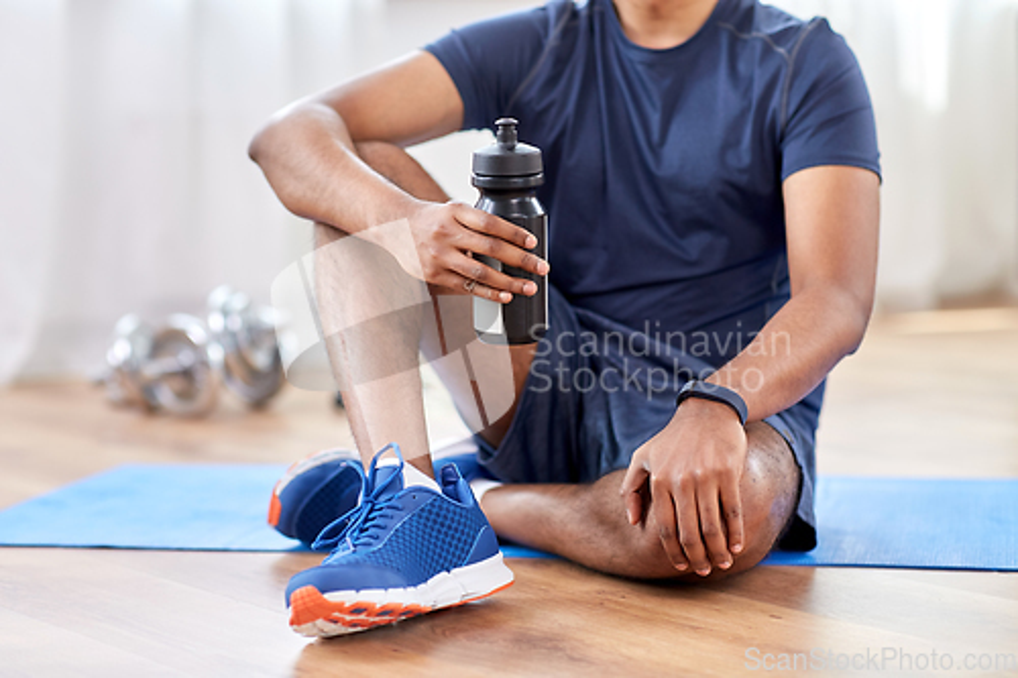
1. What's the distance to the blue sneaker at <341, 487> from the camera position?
Its depth is about 1.74 m.
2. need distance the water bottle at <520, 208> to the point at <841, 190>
Best guess: 0.37 m.
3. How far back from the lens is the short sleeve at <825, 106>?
Somewhere near 1.65 m.
